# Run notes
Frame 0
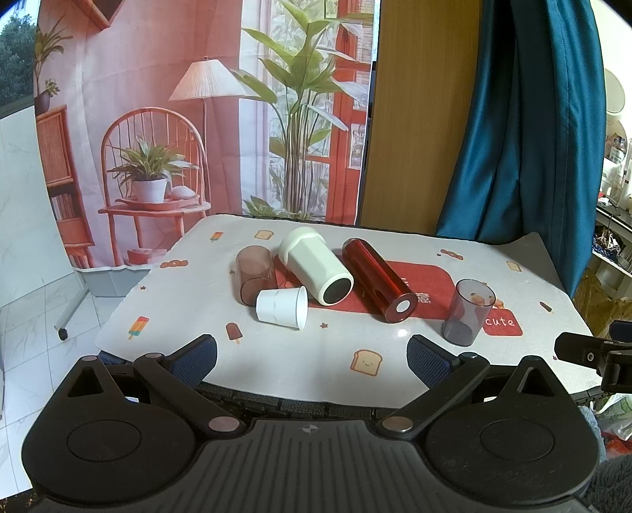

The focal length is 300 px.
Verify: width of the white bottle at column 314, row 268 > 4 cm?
Yes
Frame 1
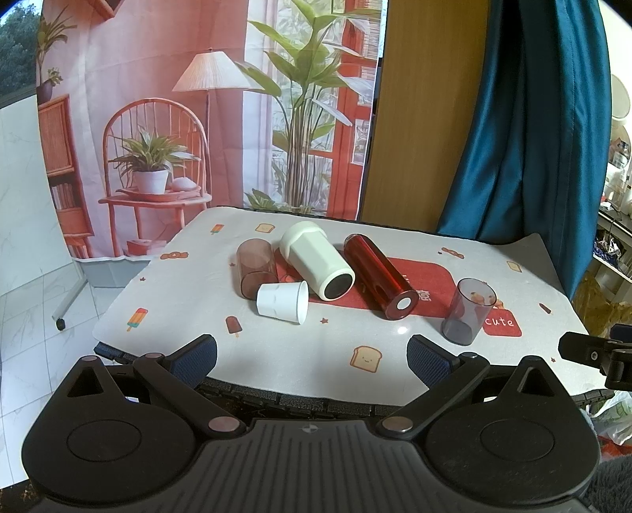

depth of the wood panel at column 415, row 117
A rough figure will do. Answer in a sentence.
It's about 70 cm away.
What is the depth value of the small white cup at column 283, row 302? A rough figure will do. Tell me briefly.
Roughly 42 cm.
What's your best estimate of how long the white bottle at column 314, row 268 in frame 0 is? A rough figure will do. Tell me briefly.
Estimated 15 cm.
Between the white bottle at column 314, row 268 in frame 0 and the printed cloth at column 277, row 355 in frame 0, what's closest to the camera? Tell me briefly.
the printed cloth
